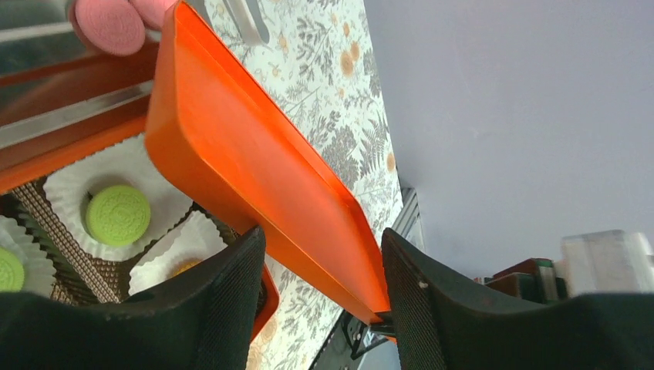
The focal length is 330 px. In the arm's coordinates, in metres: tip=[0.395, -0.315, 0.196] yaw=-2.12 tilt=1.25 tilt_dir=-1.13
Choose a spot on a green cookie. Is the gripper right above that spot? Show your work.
Green cookie: at (117, 215)
Where the gripper would land: (125, 219)
Offset right in the picture: about -0.005 m
Offset up in the picture: about 0.003 m
Picture right, in the arm's axes = (cos(yaw), sin(yaw)) = (cos(-2.12), sin(-2.12)) = (-0.522, -0.853)
Picture up, in the arm's axes = (-sin(yaw), cos(yaw)) = (0.853, -0.522)
Move = offset right * picture right + offset up * picture up = -0.005 * (-0.522, -0.853) + 0.003 * (0.853, -0.522) = (0.005, 0.003) m
New position = tip + move = (0.395, -0.315) + (0.005, 0.003) = (0.400, -0.312) m
Distance to move = sqrt(0.005^2 + 0.003^2) = 0.006 m
Lined up (within 0.02 m)? 0.006 < 0.02, so yes
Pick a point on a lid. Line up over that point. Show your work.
Lid: at (254, 169)
Where the gripper would land: (125, 219)
Offset right in the picture: about 0.025 m
Offset up in the picture: about 0.033 m
Picture right, in the arm's axes = (cos(yaw), sin(yaw)) = (cos(-2.12), sin(-2.12)) = (-0.522, -0.853)
Picture up, in the arm's axes = (-sin(yaw), cos(yaw)) = (0.853, -0.522)
Move = offset right * picture right + offset up * picture up = 0.025 * (-0.522, -0.853) + 0.033 * (0.853, -0.522) = (0.015, -0.039) m
New position = tip + move = (0.395, -0.315) + (0.015, -0.039) = (0.410, -0.354) m
Distance to move = sqrt(0.015^2 + (-0.039)^2) = 0.042 m
Lined up already (within 0.02 m)? 0.042 >= 0.02, so no
